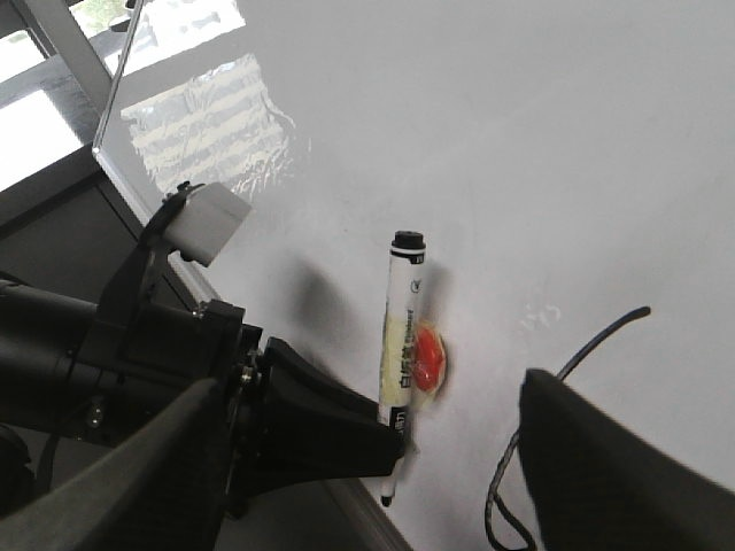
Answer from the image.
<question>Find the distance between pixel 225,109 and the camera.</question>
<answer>About 50 centimeters from the camera.</answer>
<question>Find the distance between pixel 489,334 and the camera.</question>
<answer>About 26 centimeters from the camera.</answer>
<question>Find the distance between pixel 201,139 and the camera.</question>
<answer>About 53 centimeters from the camera.</answer>
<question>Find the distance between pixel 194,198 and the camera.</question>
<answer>About 23 centimeters from the camera.</answer>
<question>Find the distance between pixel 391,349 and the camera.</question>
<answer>About 26 centimeters from the camera.</answer>
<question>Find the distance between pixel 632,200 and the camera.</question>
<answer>About 22 centimeters from the camera.</answer>
